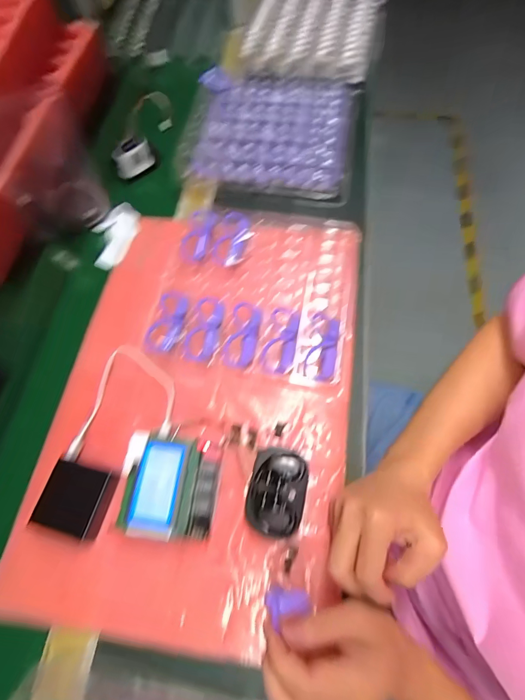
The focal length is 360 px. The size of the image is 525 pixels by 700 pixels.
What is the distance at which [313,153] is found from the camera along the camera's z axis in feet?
1.828

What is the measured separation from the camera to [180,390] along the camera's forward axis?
1.445ft

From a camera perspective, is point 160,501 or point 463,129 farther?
point 463,129

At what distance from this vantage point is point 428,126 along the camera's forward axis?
1.489 meters

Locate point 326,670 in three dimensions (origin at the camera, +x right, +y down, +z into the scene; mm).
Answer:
(48, 239, 271)

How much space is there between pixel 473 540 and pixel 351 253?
369 millimetres

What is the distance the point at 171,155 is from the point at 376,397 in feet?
1.935

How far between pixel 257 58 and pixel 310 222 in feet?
1.310

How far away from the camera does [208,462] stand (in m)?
0.381

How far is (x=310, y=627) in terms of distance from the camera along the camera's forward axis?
0.292m

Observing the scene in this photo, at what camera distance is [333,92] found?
61.3 cm

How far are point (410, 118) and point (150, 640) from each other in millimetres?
1898

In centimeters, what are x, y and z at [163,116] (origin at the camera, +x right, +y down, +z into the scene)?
(-17.3, -41.0, 63.6)

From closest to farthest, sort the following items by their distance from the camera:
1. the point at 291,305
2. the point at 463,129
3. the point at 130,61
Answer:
1. the point at 291,305
2. the point at 130,61
3. the point at 463,129

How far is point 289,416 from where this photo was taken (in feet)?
1.403

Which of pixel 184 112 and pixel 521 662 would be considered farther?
pixel 184 112

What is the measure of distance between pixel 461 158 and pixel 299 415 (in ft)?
5.396

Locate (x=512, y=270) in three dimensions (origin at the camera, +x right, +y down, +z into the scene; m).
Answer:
(0.980, -0.310, 1.421)

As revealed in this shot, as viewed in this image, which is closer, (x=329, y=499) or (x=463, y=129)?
(x=329, y=499)

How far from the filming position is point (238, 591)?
35.7 cm

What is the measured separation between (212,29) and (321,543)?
3.339 ft

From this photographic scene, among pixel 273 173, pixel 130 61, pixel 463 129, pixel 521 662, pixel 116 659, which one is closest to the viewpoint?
pixel 521 662

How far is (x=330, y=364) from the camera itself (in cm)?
41.8
